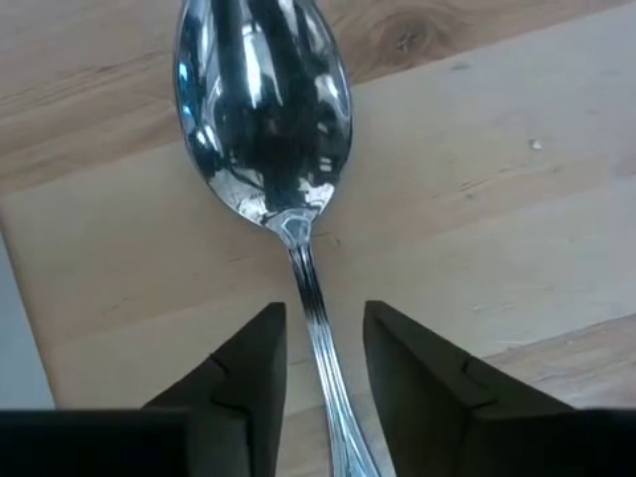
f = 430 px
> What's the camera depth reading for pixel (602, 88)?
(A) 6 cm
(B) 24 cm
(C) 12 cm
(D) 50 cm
C
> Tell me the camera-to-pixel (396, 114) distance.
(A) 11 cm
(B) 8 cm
A
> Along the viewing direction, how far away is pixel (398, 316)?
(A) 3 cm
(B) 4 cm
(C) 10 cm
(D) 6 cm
C
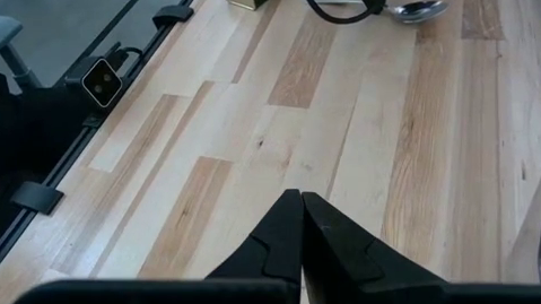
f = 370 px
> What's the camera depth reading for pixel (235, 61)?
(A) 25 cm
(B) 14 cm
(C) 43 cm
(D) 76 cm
C
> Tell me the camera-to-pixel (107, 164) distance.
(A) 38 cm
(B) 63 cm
A
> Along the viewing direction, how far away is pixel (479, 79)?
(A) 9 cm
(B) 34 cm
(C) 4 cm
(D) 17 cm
B
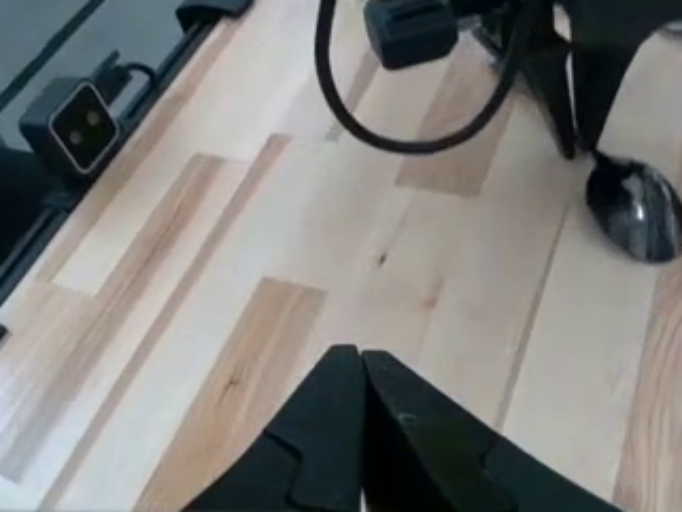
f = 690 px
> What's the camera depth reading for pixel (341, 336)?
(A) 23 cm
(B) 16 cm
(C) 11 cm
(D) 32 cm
D
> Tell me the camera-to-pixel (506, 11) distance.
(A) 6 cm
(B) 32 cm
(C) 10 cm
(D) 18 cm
B
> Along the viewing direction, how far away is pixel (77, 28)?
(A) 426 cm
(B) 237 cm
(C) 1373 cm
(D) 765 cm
B
